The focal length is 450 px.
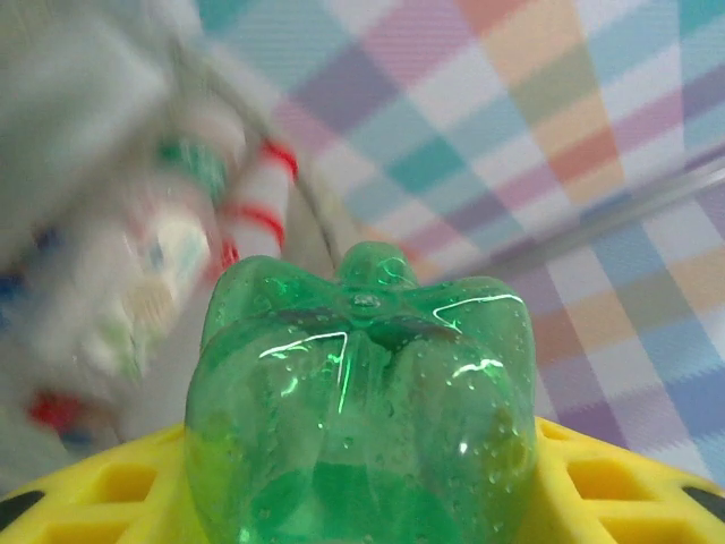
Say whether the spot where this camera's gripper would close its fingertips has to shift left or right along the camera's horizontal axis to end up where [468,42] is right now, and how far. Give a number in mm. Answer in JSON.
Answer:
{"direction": "right", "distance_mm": 110}

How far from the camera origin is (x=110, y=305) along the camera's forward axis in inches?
7.46

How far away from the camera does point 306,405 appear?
6.7 centimetres

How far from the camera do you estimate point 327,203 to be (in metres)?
0.333

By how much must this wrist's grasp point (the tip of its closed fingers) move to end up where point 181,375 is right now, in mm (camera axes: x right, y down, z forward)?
(-80, 12, 110)

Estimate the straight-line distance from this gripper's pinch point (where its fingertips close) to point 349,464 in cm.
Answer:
2.7

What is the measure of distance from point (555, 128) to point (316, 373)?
61.2cm

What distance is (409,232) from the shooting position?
734 mm

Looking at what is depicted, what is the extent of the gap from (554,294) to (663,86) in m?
0.403

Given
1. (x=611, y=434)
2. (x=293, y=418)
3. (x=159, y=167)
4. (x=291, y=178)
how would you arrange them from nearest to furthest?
(x=293, y=418)
(x=159, y=167)
(x=291, y=178)
(x=611, y=434)

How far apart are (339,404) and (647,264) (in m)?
0.862

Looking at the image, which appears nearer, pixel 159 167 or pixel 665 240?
pixel 159 167

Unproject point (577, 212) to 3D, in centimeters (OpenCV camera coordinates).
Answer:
(39.7, -11.0, 79.4)

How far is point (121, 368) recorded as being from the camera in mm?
190

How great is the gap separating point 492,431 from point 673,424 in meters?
0.810

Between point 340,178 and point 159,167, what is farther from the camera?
point 340,178

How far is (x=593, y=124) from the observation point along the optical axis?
23.03 inches

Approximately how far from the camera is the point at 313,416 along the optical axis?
0.220ft

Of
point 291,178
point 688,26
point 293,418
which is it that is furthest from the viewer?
point 688,26

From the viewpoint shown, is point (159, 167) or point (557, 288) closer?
point (159, 167)

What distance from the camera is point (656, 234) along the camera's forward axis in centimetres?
76.7

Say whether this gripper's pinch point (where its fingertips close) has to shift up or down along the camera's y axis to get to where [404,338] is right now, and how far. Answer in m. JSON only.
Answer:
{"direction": "up", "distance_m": 0.025}

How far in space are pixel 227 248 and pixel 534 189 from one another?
0.584m

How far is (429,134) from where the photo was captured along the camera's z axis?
1.770 feet

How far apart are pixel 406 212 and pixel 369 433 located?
62.7 cm

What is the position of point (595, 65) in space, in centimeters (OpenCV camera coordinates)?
(26.9, -23.4, 49.5)

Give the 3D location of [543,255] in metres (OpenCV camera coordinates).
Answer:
(0.361, -0.035, 0.854)
